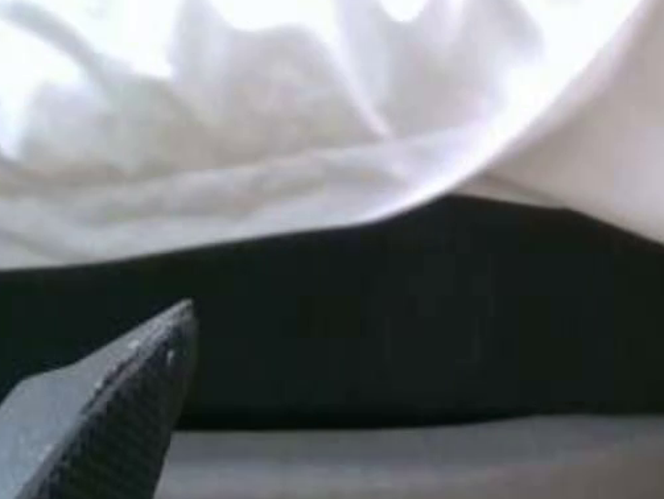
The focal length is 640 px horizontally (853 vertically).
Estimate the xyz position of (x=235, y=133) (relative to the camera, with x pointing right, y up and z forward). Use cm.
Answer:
(-5.0, 4.6, 35.7)

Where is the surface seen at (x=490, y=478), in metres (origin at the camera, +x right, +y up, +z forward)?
(0.118, -0.128, 0.463)

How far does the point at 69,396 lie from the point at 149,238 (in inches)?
11.85

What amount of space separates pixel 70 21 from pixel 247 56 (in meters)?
0.09

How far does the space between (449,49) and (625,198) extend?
0.545ft

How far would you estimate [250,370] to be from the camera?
1.465ft

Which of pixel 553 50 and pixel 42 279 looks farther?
pixel 42 279

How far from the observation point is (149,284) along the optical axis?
1.379ft

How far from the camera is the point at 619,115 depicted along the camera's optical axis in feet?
1.33

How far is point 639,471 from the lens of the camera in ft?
1.60

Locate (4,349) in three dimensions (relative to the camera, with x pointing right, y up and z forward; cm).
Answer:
(-20.4, -4.8, 43.6)

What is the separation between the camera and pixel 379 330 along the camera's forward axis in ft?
1.46

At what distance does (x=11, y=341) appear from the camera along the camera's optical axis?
0.43 meters

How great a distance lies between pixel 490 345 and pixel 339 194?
0.16 metres

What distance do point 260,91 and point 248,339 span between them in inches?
5.55

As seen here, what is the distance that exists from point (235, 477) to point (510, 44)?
10.93 inches

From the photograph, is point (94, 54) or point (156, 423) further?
point (94, 54)

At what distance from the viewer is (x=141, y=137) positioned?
1.163ft

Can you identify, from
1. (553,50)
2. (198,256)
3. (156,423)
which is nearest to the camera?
(156,423)

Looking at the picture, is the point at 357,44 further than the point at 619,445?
No

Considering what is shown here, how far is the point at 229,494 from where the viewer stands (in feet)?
1.46

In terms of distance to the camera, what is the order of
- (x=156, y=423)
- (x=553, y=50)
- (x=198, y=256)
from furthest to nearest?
(x=198, y=256) > (x=553, y=50) > (x=156, y=423)

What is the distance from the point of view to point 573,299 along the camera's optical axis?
17.81 inches
